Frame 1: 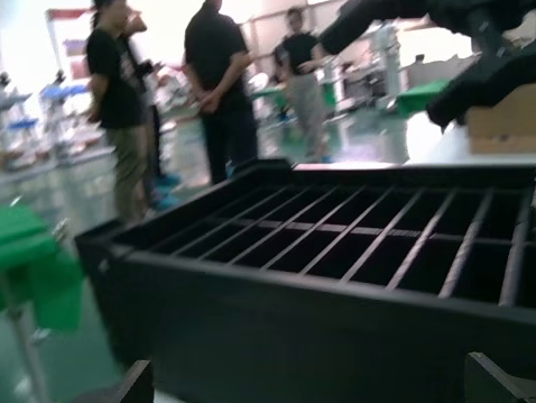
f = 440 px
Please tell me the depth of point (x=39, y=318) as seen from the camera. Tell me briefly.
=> Estimated at 1.050 m.
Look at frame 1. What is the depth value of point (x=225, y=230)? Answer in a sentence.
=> I'd say 0.520 m.
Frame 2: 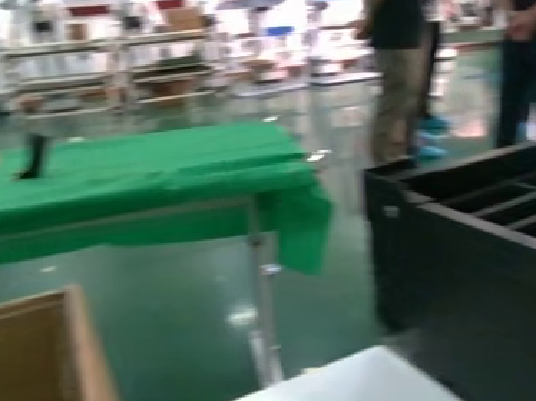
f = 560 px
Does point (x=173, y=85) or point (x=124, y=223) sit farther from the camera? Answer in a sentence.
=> It's point (x=173, y=85).
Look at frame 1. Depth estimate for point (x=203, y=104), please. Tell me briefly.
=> Somewhere near 2.467 m.
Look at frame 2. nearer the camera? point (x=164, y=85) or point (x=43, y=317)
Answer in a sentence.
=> I'd say point (x=43, y=317).
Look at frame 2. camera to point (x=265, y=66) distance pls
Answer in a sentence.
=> That's 6.842 m.
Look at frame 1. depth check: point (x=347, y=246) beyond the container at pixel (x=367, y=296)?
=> Yep.
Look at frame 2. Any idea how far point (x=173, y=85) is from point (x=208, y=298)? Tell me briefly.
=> Somewhere around 4.752 m.
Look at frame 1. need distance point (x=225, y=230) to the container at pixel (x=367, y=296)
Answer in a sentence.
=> It's about 0.273 m.
